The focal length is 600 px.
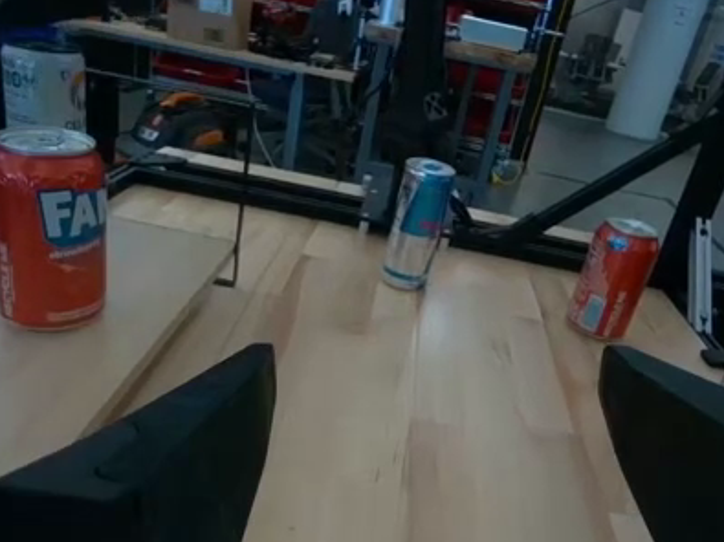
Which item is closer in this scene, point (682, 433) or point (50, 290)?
point (682, 433)

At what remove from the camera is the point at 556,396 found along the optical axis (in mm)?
511

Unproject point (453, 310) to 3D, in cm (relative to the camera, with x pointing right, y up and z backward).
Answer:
(9.8, -4.2, -62.8)

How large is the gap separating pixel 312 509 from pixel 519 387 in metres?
0.234

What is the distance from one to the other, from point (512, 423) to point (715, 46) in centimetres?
502.0

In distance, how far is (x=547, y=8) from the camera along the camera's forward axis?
3.403 metres

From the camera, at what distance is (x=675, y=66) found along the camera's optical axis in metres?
4.378

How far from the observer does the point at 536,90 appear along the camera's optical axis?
358.8 centimetres

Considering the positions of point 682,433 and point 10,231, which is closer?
point 682,433

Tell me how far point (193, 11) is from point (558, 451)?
3.174m

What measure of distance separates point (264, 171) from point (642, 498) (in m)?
0.860

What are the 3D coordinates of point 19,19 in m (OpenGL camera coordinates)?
(-0.222, 0.164, -0.397)

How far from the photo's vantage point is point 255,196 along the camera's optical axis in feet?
2.659

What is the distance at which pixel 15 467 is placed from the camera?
300 millimetres

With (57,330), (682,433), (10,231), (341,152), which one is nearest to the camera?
(682,433)

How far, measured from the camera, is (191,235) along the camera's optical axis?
577 millimetres

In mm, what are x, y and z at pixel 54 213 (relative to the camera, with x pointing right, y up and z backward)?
(-184, 35, -366)

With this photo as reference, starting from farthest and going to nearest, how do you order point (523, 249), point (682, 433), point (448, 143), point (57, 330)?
1. point (523, 249)
2. point (448, 143)
3. point (57, 330)
4. point (682, 433)

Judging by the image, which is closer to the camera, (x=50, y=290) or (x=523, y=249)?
(x=50, y=290)

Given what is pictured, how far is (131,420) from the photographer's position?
0.241 feet

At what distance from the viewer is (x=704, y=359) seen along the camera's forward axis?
0.622m

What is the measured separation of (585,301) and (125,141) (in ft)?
9.713

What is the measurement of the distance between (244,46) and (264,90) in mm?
339
